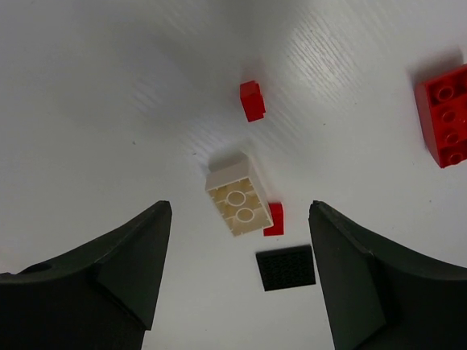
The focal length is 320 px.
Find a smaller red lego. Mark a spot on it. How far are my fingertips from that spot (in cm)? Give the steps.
Where the fingertips would meet: at (239, 207), depth ≈ 14.9 cm
Smaller red lego: at (252, 100), depth ≈ 17.7 cm
Ahead = object depth − fingertip depth = 17.7 − 14.9 = 2.8 cm
Right of the fingertips ≈ 0.7 cm
Down from the fingertips ≈ -5.5 cm
Total distance = √(ahead² + right² + down²) = √(2.8² + 0.7² + (-5.5)²) = 6.2 cm
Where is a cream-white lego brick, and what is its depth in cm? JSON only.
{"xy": [236, 192], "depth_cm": 21.1}
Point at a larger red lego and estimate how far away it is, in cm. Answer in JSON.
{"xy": [451, 100], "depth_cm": 18.2}
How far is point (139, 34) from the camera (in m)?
0.177
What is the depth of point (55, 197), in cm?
23.6
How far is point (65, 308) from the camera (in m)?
0.062
